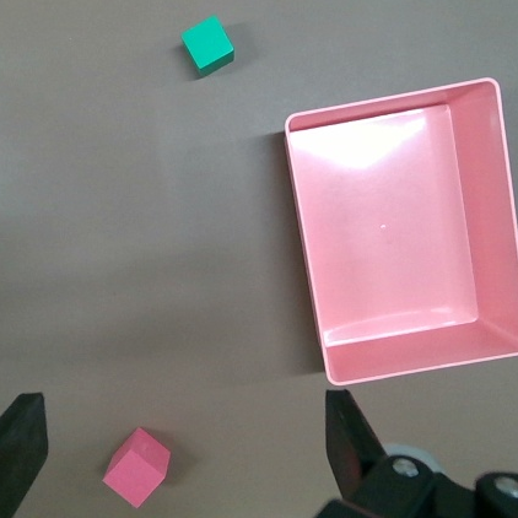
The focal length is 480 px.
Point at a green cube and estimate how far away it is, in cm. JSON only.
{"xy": [208, 44], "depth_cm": 57.7}
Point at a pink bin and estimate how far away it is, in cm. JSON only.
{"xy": [402, 179], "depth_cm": 63.0}
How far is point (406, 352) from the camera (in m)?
0.600
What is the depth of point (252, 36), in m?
0.618
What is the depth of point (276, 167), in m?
0.635
